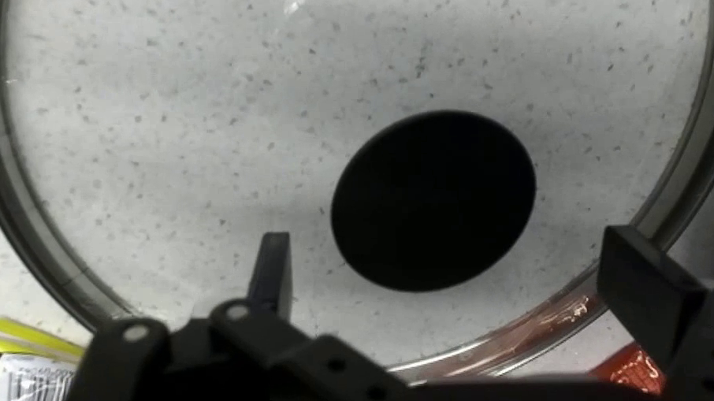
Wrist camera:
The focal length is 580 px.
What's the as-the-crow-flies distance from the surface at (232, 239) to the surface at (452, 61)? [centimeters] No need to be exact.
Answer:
11 centimeters
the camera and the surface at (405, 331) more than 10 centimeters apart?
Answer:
Yep
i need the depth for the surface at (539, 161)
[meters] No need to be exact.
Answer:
0.24 meters
